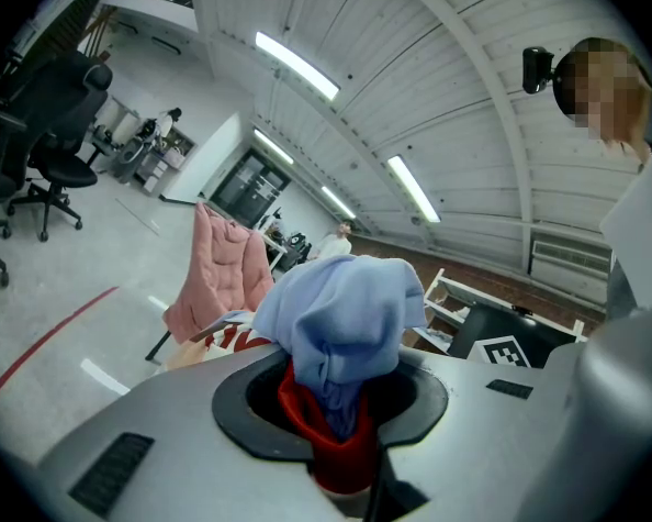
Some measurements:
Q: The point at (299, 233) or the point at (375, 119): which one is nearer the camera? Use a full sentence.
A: In the depth comparison of the point at (299, 233) and the point at (375, 119), the closer one is the point at (375, 119).
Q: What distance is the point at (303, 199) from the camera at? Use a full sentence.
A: The distance between the lens and the point at (303, 199) is 449cm.
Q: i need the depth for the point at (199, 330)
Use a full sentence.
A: Relative to the camera, the point at (199, 330) sits at a depth of 52cm.
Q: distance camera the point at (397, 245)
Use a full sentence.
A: The camera is separated from the point at (397, 245) by 418cm.
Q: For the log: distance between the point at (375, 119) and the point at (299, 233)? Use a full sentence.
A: The Euclidean distance from the point at (375, 119) to the point at (299, 233) measures 232cm.
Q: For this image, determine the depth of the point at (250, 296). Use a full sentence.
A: From where the picture was taken, the point at (250, 296) is about 99cm away.
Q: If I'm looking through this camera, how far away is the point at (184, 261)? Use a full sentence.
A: The camera sees the point at (184, 261) at a depth of 161cm.
